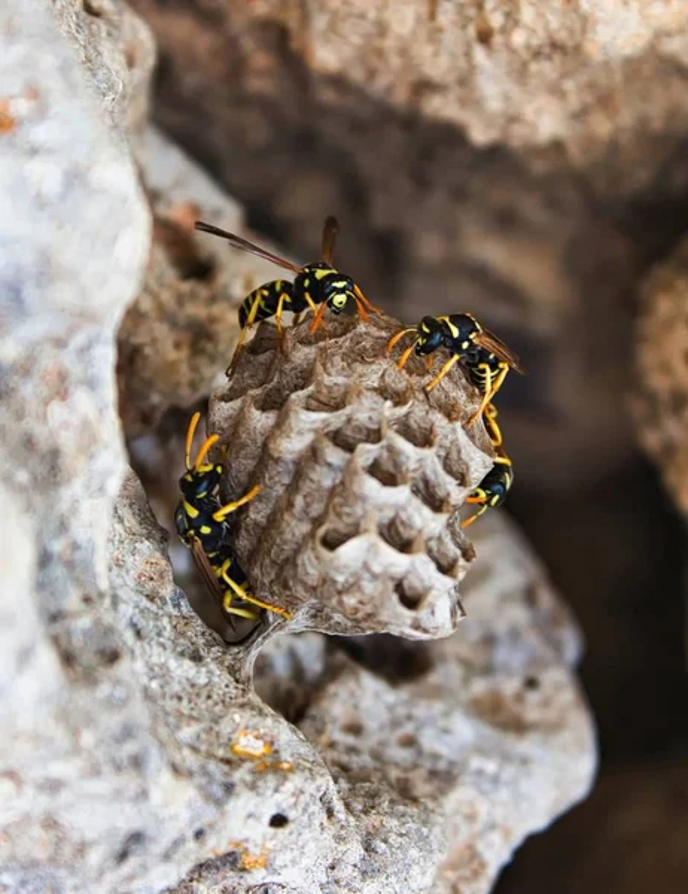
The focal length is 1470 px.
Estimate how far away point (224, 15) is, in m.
0.161
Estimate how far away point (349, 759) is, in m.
0.139
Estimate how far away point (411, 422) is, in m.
0.122
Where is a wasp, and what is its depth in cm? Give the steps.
Location: (213, 529)
Edge pixels: (191, 417), (240, 616)
Apparent size = sqrt((240 - 191)**2 + (616 - 417)**2) = 205 px
Real size ~ 1.8 cm
Distance = focal length * real size / apparent size = 1470 * 1.8 / 205 = 12.9 cm
